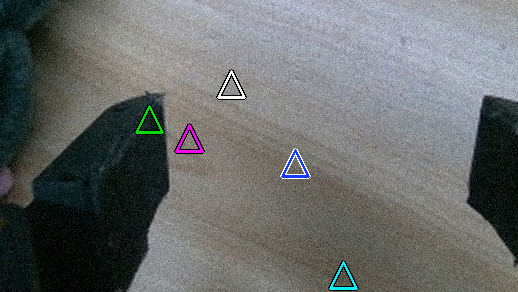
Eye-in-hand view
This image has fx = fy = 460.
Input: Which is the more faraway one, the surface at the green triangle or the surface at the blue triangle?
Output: surface at the blue triangle
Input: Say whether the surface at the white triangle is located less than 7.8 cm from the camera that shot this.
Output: No.
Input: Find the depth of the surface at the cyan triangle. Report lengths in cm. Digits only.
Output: 13.8
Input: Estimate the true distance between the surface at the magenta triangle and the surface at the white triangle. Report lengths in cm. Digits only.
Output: 2.2
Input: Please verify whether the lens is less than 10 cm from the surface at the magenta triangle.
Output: No.
